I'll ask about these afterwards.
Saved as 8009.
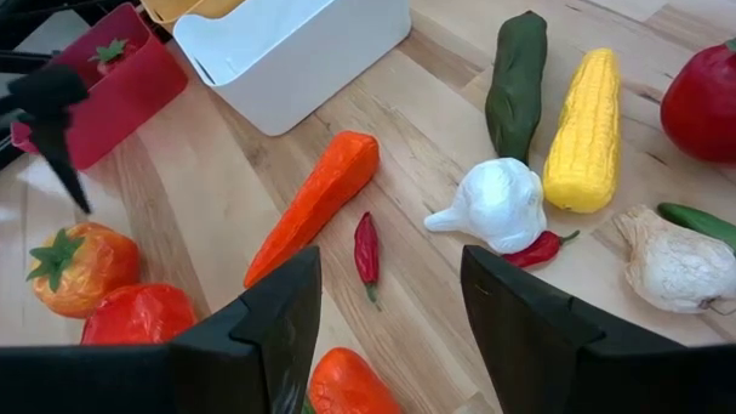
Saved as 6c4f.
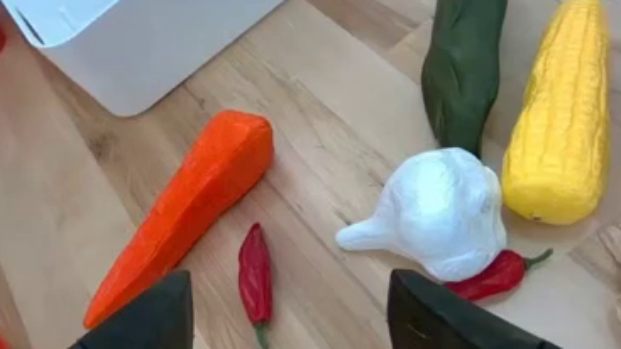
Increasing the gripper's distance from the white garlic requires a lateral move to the left.
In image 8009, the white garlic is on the right.
